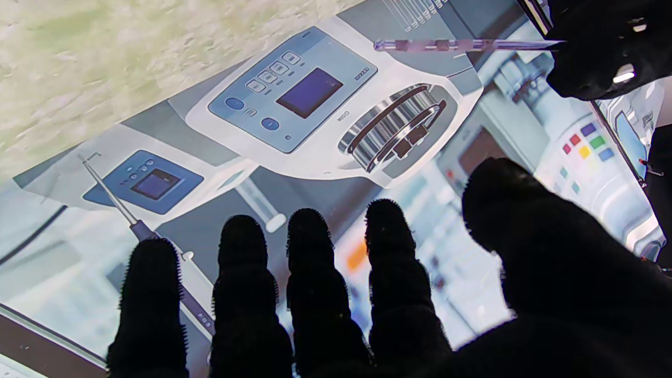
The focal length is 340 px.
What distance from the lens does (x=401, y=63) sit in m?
0.822

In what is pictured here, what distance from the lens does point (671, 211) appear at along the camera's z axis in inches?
99.96

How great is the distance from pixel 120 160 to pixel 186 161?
91 mm

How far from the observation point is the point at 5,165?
35.0cm

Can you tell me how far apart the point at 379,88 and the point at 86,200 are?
1.912ft

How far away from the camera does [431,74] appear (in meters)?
0.861

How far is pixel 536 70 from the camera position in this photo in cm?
110.3

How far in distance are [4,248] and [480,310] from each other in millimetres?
812

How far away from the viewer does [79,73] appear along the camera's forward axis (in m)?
0.297

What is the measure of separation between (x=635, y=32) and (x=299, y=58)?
0.578m

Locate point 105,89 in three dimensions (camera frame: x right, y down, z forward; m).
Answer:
(-0.242, -0.105, 0.352)

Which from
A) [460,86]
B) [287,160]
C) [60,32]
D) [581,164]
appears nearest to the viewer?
[60,32]

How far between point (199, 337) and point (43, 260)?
22.9cm

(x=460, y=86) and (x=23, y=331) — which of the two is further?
(x=460, y=86)

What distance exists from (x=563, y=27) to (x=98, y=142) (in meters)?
0.564

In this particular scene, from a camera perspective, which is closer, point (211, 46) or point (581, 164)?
point (211, 46)

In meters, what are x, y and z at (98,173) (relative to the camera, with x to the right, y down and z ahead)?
(-0.341, -0.022, 0.483)

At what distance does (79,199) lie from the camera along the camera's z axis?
468 millimetres

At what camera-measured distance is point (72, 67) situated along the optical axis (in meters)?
0.282

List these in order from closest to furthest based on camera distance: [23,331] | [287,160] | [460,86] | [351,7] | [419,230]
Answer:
[23,331]
[287,160]
[419,230]
[351,7]
[460,86]

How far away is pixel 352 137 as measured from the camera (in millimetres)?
694

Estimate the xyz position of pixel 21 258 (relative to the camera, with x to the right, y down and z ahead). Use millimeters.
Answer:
(-403, 89, 429)

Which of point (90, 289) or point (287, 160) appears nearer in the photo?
point (90, 289)
